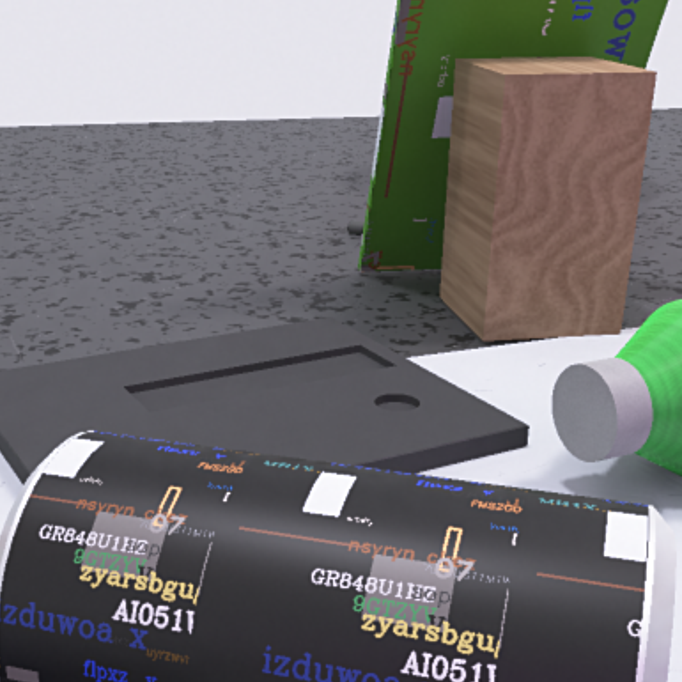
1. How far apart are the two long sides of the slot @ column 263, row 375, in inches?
1 inch
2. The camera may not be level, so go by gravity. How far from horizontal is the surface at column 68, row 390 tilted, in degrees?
0°
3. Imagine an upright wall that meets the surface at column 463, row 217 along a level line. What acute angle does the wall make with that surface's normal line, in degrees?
90°
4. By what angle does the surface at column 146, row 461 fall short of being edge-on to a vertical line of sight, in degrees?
87°
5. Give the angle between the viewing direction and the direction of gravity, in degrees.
71°
